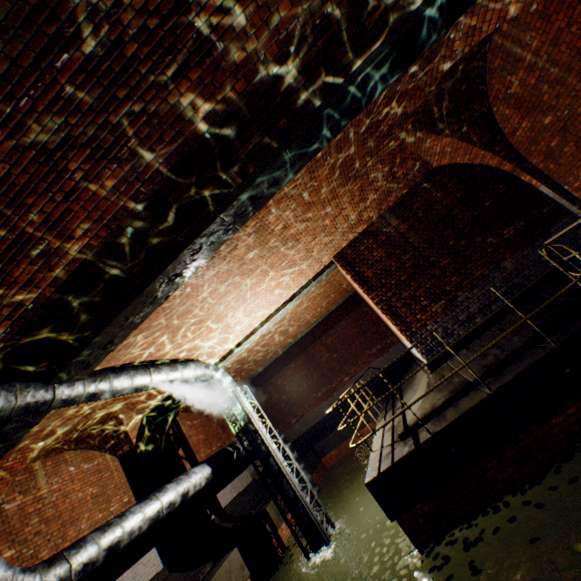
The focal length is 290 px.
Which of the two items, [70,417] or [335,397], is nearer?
[70,417]

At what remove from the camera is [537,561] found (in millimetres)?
4355

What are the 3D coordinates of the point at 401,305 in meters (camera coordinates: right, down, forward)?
(2.94, 0.40, 7.68)

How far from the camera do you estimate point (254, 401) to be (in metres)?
9.02

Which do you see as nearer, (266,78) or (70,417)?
(266,78)

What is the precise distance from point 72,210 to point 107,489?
9036mm

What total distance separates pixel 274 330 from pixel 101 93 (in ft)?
32.9

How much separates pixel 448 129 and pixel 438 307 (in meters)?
4.22

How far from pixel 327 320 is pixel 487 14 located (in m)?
13.9

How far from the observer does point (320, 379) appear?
18.0 m

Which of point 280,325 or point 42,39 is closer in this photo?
point 42,39

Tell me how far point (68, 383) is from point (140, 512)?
341 centimetres

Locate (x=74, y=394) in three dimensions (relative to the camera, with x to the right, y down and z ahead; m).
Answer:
(-3.68, 1.78, 4.96)

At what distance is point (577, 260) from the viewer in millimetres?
6520

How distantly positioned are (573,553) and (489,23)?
7947mm

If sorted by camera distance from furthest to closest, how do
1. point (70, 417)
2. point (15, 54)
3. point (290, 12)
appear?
1. point (70, 417)
2. point (290, 12)
3. point (15, 54)

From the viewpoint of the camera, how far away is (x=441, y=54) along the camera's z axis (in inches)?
188

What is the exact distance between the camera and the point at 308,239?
24.1 feet

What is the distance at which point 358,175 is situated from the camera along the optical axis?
6492mm

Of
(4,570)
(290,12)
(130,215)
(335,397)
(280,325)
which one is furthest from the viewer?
(335,397)

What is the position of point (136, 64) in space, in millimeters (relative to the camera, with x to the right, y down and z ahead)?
(-1379, -2022, 2604)

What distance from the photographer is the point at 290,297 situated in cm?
885

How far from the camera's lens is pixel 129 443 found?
921cm
